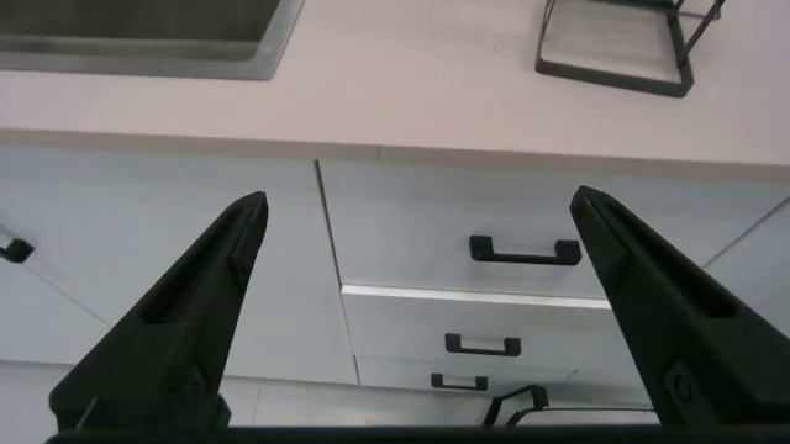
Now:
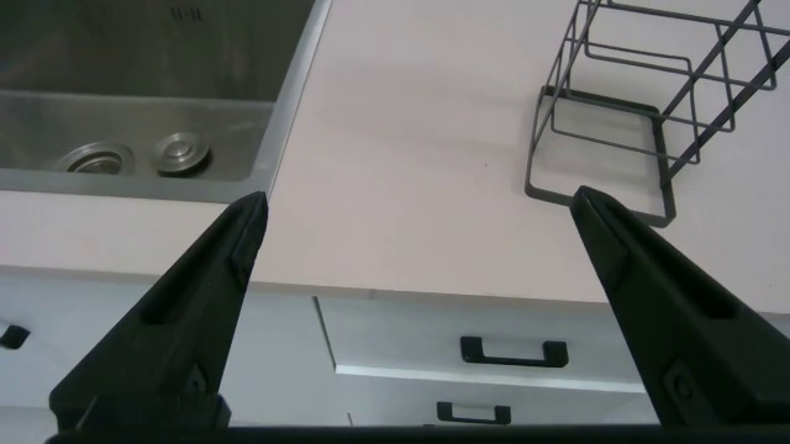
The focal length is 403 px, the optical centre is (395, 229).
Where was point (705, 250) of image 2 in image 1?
[725, 114]
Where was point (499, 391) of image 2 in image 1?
[509, 314]
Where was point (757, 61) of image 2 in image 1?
out of view
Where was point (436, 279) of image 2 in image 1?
[447, 132]
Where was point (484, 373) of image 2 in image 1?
[495, 292]
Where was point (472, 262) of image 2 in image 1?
[483, 120]
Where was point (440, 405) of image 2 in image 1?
[448, 337]
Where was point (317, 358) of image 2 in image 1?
[323, 271]
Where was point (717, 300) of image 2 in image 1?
on the gripper
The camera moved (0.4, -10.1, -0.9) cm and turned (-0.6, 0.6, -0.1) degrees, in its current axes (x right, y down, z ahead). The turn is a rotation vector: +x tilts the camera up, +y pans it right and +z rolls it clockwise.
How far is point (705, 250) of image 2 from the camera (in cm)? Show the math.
Same point in image 1: (725, 114)
Lens distortion: small
With the camera's turn undone = (725, 114) rotated by (0.6, -0.6, 0.1) degrees = (719, 111)
Parallax in y = 111 - 250 = -139 px
Pixels from centre = 111 - 229 = -118 px
Depth = (focal length * move down - pixels from centre * move ahead) / parallax = (403 * (-10.1) - (-118) * (-0.9)) / (-139) = (-4070.3 - 106.2) / (-139) = -4176.5 / (-139) = 30.0 cm
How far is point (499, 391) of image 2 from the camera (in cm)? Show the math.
Same point in image 1: (509, 314)
Lens distortion: small
With the camera's turn undone = (509, 314) rotated by (0.6, -0.6, 0.1) degrees = (504, 310)
Parallax in y = 310 - 391 = -81 px
Pixels from centre = 310 - 229 = 81 px
Depth = (focal length * move down - pixels from centre * move ahead) / parallax = (403 * (-10.1) - 81 * (-0.9)) / (-81) = (-4070.3 - (-72.9)) / (-81) = -3997.4 / (-81) = 49.4 cm
